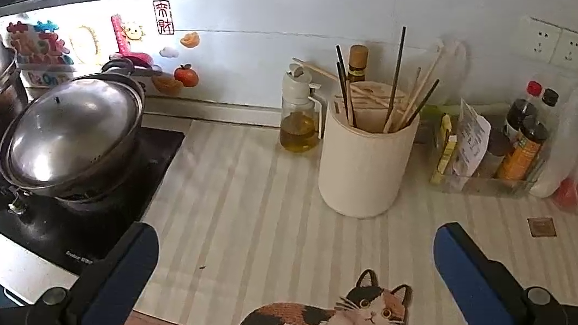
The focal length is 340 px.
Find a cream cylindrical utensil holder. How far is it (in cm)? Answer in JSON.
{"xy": [362, 166], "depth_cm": 48.6}
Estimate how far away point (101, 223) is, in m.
0.536
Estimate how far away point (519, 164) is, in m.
0.545
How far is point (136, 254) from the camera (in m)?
0.092
